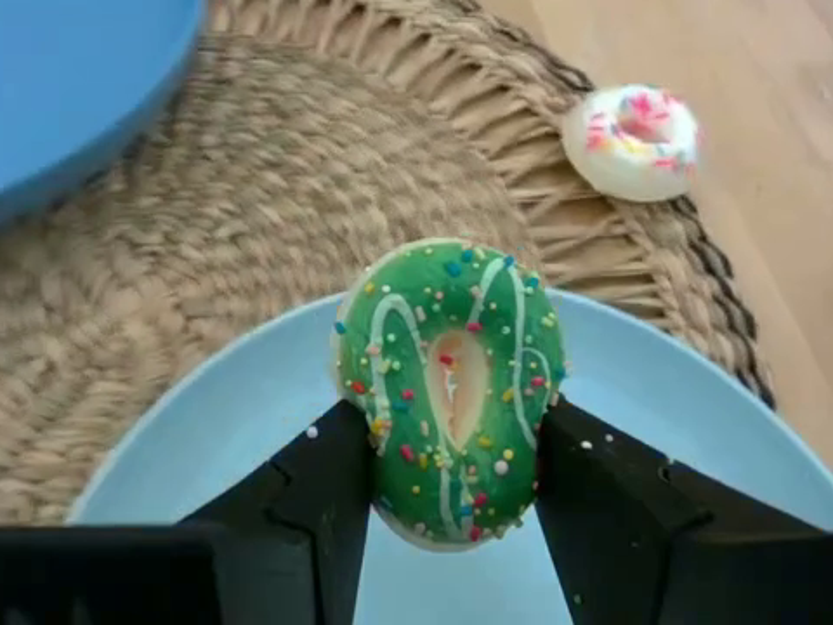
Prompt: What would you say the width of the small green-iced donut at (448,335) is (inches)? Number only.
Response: 1.3

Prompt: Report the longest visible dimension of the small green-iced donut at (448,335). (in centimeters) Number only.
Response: 4.9

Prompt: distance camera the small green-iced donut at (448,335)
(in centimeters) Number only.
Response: 9.2

